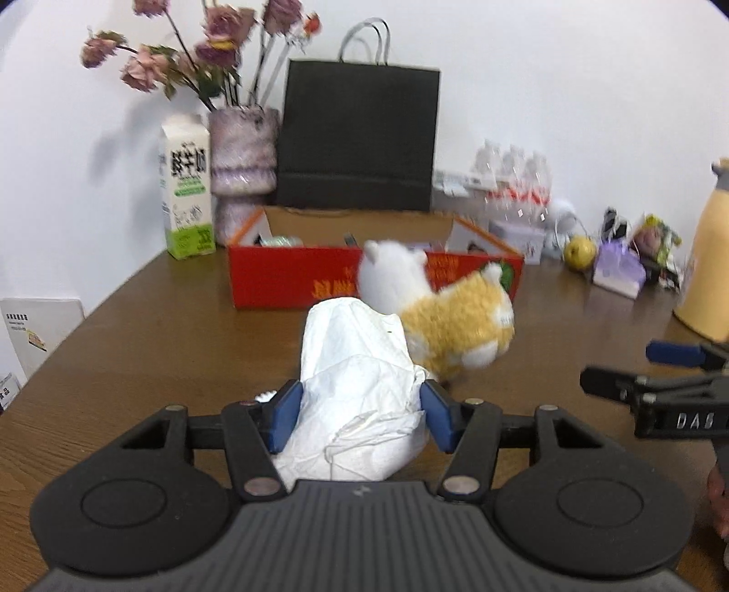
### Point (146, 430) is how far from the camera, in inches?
About 3.0 in.

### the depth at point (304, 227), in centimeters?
About 53.7 cm.

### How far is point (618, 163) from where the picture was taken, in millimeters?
About 655 mm.

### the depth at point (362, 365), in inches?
About 6.0 in.

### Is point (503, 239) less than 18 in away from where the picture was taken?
No.

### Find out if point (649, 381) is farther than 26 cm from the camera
No.

